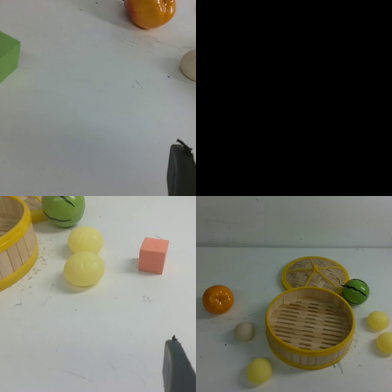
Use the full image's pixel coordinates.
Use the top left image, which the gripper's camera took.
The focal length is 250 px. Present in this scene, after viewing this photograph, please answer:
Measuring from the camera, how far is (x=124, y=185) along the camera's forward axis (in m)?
0.211

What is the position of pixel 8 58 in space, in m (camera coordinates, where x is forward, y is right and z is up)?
(0.231, -0.081, 0.036)

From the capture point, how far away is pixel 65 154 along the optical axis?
21.3cm

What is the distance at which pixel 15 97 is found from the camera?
237 millimetres

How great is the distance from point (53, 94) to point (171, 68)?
0.640ft

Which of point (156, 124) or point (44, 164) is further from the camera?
point (156, 124)

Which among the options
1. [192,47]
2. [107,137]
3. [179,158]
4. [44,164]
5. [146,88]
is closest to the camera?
[179,158]

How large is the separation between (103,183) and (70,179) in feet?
0.091

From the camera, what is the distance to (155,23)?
0.382 metres

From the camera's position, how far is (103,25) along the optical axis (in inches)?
15.00

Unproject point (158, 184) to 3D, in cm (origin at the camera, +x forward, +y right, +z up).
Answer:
(22.3, 5.5, -8.0)

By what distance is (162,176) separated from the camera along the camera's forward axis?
0.230m

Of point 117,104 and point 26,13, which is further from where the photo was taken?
point 26,13

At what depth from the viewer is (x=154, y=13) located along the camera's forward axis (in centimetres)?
36.7

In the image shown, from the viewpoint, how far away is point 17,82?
25.1 cm

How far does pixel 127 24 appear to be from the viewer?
16.10 inches

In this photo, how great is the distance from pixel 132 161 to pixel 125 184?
0.025 m

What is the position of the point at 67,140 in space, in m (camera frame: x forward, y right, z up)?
(0.224, -0.028, -0.038)

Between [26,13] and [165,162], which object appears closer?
[165,162]

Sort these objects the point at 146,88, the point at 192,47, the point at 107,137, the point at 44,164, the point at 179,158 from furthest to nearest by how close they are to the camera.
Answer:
the point at 192,47 > the point at 146,88 > the point at 107,137 > the point at 44,164 > the point at 179,158

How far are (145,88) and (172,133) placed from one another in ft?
0.226

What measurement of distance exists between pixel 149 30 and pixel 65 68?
0.201 metres
